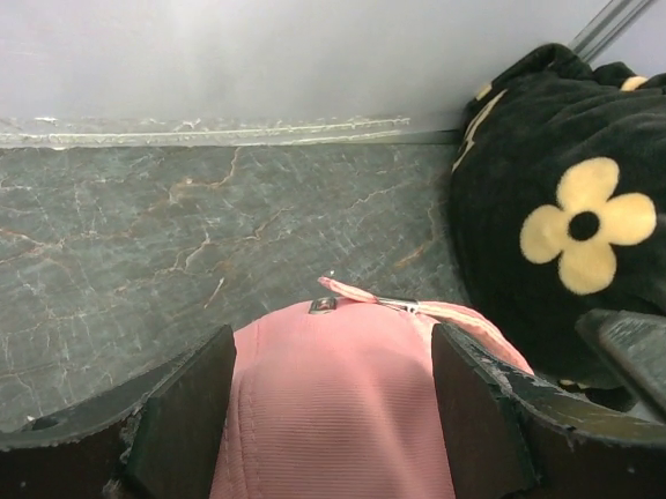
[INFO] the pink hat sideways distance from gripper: right: 1mm
